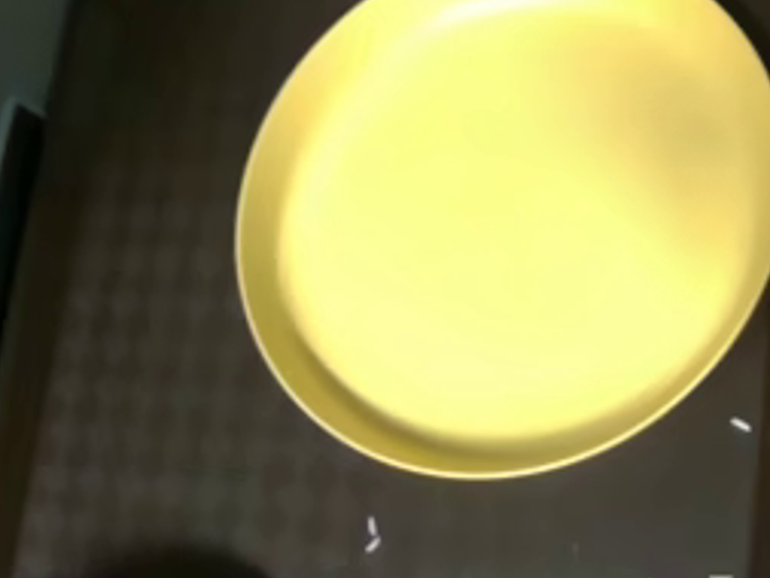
For a two-finger grasp, how wide is the yellow plate? No need to be exact. Spell it out.
Answer: one hundred eighty-nine millimetres
What's the depth of the yellow plate in this frame? No need to be exact. Spell it out.
Answer: three hundred thirty-eight millimetres
